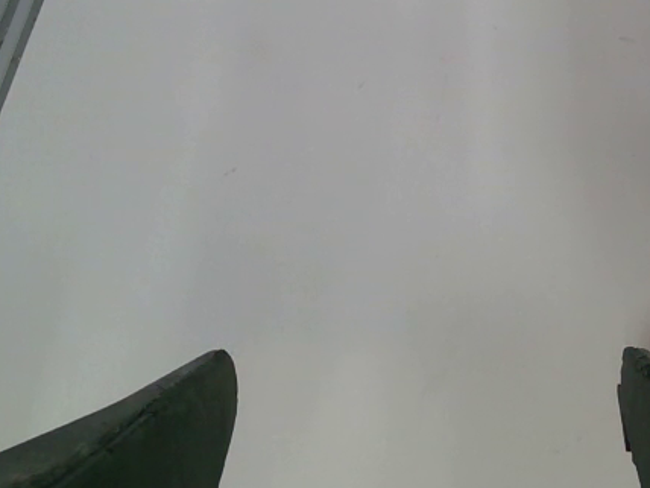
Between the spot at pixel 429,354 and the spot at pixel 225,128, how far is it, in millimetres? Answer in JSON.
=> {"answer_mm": 209}
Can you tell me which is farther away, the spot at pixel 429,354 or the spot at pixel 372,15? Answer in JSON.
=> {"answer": "spot at pixel 372,15"}
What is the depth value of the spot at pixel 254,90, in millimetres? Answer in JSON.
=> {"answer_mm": 482}
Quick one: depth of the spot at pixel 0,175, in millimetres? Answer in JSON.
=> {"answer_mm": 457}
